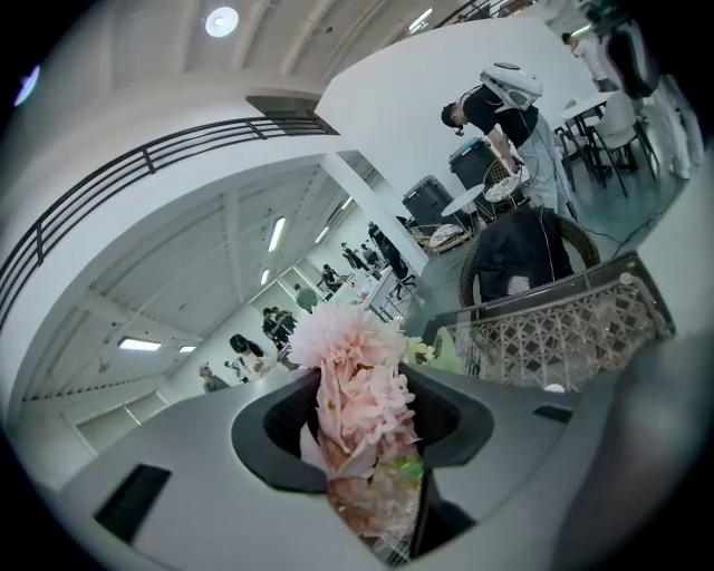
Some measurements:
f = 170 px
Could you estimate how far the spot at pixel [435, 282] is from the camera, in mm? Approx. 2066 millimetres.
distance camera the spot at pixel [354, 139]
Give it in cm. Approx. 257.3 centimetres.
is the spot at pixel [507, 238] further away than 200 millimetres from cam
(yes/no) Yes.
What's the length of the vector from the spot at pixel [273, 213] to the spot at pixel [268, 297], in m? Approx. 2.865 metres.
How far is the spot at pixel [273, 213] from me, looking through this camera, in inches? Approx. 117.3 inches.
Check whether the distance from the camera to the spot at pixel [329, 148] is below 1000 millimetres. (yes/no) No.
